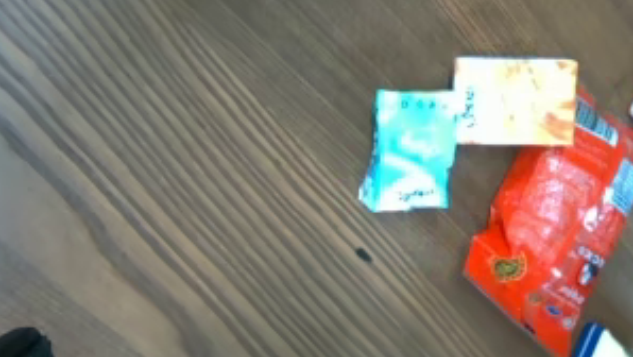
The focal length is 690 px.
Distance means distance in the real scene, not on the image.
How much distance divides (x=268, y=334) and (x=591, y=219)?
0.702 ft

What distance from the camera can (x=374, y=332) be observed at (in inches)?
17.73

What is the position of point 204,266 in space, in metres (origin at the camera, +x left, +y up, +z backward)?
(0.063, -0.050, -0.419)

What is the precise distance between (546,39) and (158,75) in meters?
0.245

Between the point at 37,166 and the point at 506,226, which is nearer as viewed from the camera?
the point at 37,166

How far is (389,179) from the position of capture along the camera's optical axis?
0.393 m

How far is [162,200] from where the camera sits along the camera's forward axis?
406 millimetres

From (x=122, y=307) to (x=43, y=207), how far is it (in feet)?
0.233

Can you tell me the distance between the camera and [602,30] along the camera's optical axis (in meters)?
0.444

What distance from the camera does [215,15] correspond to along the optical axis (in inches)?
15.37

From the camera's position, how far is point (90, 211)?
15.70 inches

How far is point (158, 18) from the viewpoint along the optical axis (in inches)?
15.15

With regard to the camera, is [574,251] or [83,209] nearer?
[83,209]

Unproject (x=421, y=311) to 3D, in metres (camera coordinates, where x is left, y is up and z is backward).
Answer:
(-0.070, -0.086, -0.455)

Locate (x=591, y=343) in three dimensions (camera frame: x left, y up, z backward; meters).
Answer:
(-0.195, -0.117, -0.477)

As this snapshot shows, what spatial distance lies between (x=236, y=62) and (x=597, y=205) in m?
0.241

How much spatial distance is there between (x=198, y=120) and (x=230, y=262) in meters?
0.086

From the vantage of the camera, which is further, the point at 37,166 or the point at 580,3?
the point at 580,3

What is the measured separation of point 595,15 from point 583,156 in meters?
0.101

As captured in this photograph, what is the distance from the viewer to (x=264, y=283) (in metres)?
0.428

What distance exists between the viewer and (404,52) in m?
0.417
